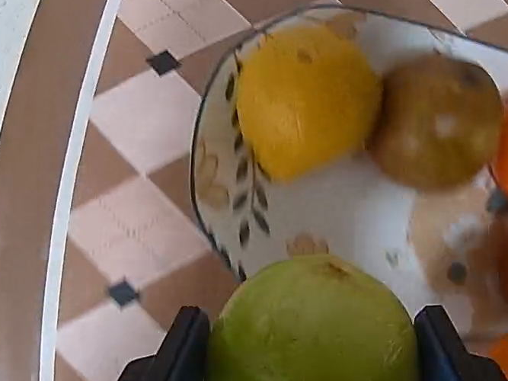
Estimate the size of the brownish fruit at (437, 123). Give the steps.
Real size ≈ 6.1 cm
Edge pixels: (422, 193), (452, 57)
Size in pixels = √((452 - 422)² + (193 - 57)²) = 139 px
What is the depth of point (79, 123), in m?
0.217
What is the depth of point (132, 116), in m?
0.223
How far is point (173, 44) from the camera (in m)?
0.231
